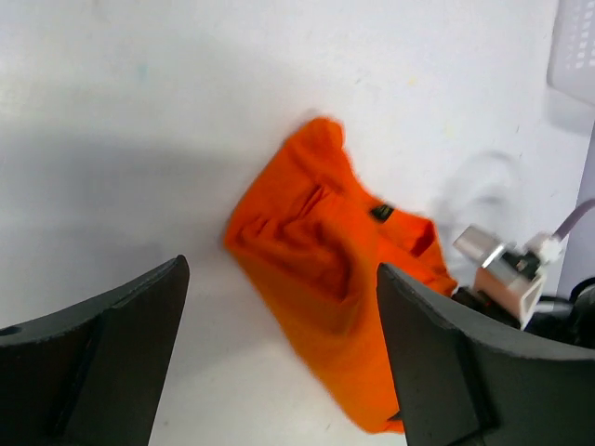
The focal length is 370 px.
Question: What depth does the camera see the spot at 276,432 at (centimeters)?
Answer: Maybe 26.8 cm.

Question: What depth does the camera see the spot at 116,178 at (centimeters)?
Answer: Maybe 17.0 cm.

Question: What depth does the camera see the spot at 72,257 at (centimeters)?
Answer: Maybe 16.4 cm.

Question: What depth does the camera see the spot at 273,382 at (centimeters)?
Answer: Maybe 25.7 cm.

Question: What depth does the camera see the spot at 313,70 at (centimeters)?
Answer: Maybe 22.7 cm.

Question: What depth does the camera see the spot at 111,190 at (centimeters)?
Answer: Maybe 16.9 cm.

